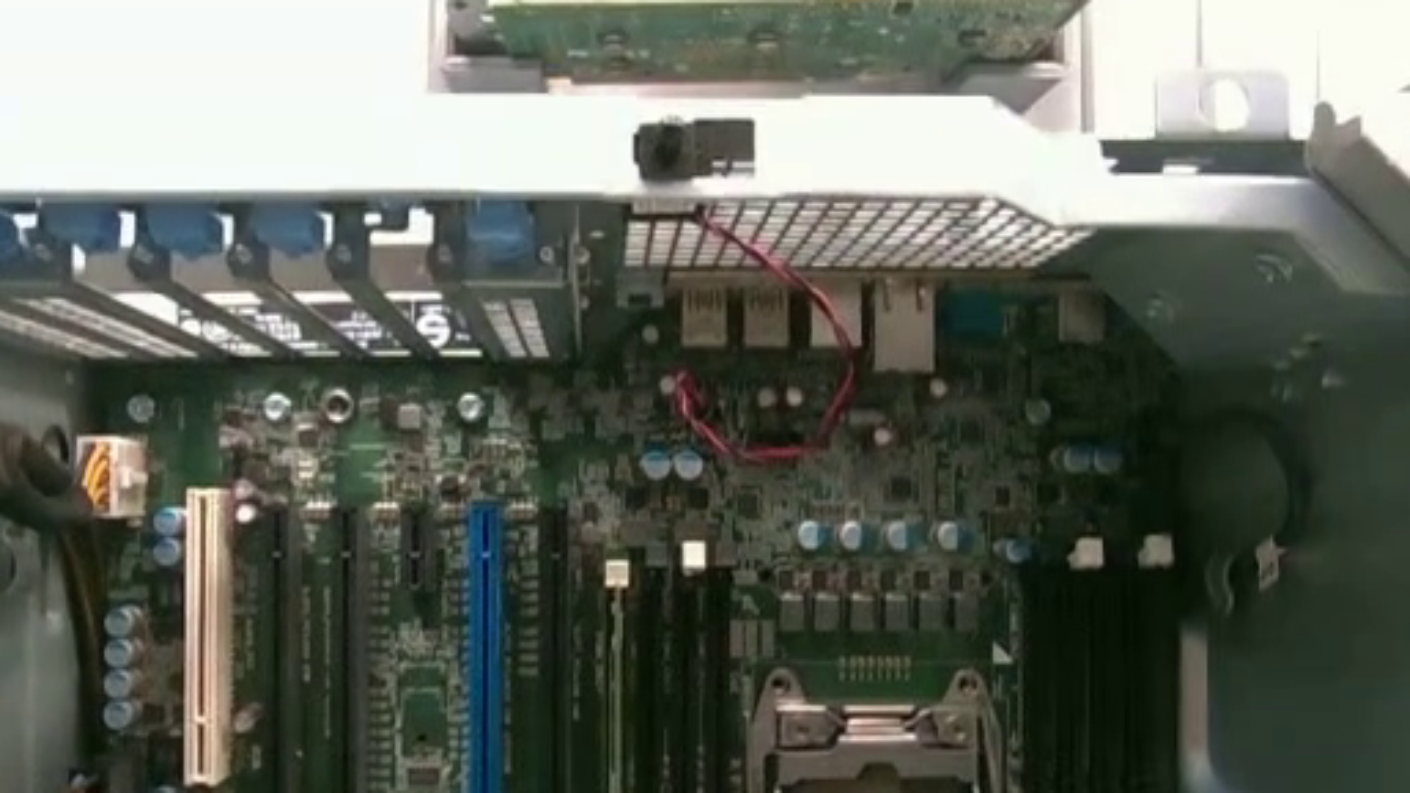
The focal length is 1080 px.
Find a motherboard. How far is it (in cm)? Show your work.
Position in the image: (492, 668)
Edges: (105, 718), (1024, 640)
Size in the image = √((1024 - 105)² + (718 - 640)²) = 922 px
Real size ≈ 27.6 cm
Depth = focal length × real size / size in the image = 1080 × 27.6 / 922 = 32.3 cm
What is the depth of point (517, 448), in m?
0.329
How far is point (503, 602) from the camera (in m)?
0.327
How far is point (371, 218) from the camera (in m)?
0.220
